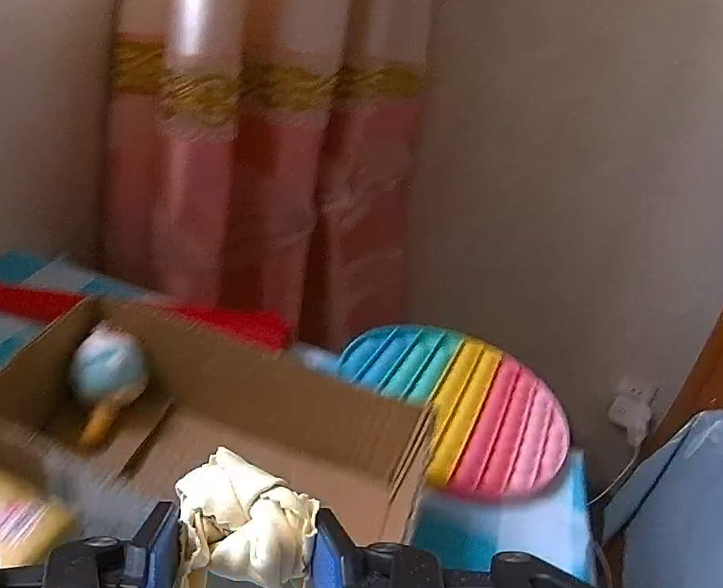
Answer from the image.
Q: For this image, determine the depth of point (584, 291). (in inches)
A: I'd estimate 42.9 in.
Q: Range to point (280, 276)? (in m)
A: That's 0.676 m.
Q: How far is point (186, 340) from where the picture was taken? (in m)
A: Somewhere near 0.352 m.
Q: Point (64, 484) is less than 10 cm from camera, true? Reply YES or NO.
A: NO
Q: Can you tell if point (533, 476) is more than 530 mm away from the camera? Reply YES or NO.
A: NO
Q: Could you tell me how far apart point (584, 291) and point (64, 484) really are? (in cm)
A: Close to 103.7 cm.
